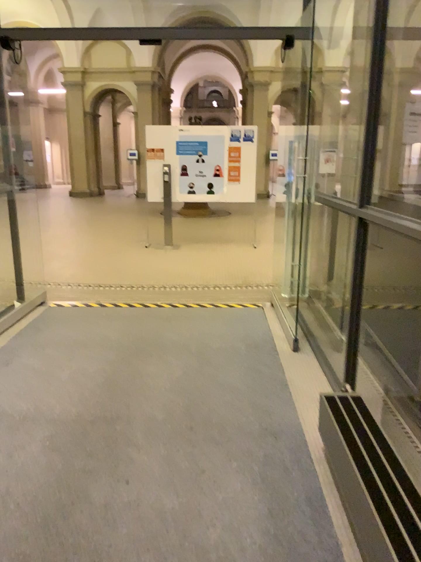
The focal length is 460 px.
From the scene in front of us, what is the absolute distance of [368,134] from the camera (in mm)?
3113

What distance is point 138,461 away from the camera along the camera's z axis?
7.25ft

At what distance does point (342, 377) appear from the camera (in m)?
2.71

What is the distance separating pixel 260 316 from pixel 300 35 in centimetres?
251

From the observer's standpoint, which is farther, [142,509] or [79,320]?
[79,320]

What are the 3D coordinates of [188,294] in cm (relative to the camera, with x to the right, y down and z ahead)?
(-22, 21, 493)

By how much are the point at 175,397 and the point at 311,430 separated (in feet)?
2.71

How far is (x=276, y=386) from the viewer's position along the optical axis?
295 centimetres

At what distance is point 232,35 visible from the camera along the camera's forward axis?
4012 millimetres

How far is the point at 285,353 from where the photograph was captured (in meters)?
3.48

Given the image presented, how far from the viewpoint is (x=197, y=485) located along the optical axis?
2049 millimetres

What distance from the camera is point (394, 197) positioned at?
3.56 meters

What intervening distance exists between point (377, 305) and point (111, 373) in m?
2.78

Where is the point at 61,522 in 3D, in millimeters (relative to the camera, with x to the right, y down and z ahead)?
(-583, 973, 1826)

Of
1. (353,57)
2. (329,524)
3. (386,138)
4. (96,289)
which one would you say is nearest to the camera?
(329,524)

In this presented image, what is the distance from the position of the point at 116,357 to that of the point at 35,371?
1.83 feet

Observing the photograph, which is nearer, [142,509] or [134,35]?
[142,509]

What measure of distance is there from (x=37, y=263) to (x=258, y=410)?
125 inches

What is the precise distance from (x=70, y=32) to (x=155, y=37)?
2.49 ft

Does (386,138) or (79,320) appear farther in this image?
(79,320)

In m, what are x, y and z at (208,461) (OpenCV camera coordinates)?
(-0.01, 0.89, 2.21)

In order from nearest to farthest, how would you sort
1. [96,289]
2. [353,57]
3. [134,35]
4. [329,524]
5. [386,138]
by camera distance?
[329,524] < [386,138] < [353,57] < [134,35] < [96,289]

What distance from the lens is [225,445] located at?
233 cm
